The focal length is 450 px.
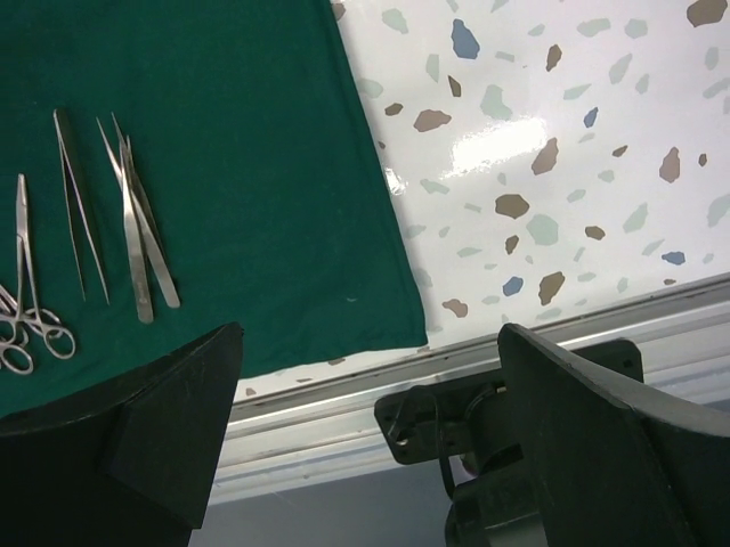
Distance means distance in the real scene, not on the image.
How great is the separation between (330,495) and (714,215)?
14.66 inches

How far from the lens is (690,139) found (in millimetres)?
258

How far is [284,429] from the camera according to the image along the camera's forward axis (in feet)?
1.235

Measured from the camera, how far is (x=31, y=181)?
28.3 centimetres

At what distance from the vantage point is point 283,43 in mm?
242

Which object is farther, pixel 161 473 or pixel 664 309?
pixel 664 309

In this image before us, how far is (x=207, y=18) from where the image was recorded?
238 millimetres

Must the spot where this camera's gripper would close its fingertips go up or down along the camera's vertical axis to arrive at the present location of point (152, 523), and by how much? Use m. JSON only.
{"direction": "down", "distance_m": 0.031}

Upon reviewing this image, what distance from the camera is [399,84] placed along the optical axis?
25.1 centimetres

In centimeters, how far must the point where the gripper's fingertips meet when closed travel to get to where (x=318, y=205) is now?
15.2

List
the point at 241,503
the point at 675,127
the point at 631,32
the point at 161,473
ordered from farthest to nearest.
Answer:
the point at 241,503, the point at 675,127, the point at 631,32, the point at 161,473

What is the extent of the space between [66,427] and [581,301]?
0.310m

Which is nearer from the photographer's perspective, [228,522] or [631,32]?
[631,32]

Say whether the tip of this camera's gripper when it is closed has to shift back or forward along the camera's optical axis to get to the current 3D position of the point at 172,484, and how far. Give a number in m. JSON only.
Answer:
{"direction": "back", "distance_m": 0.051}

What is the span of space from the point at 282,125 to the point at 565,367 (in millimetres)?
218

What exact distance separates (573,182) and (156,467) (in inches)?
10.44

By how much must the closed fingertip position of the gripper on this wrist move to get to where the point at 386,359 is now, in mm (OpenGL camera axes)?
(10, -42, -193)

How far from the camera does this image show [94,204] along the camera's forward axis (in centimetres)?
28.8

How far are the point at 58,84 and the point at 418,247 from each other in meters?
0.233

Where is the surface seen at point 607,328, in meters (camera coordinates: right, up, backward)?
(0.167, -0.035, -0.319)

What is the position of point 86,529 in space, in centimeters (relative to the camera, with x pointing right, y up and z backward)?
(-4.7, -4.0, -7.2)

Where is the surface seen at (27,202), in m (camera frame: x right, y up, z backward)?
(-0.226, 0.051, -0.289)

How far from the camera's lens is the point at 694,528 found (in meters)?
0.063

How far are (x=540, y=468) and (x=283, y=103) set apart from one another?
227 millimetres

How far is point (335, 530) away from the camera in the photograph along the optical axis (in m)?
0.434

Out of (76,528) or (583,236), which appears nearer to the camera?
(76,528)

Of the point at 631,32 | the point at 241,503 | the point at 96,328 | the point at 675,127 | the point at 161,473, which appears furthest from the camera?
the point at 241,503
